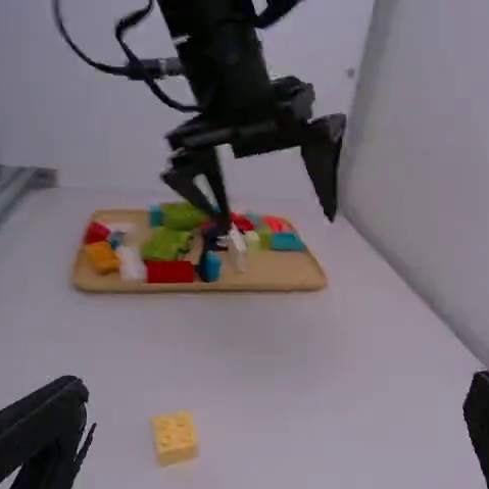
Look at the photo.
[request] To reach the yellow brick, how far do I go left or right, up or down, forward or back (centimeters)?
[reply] Left 8.8 cm / down 22.2 cm / forward 16.6 cm
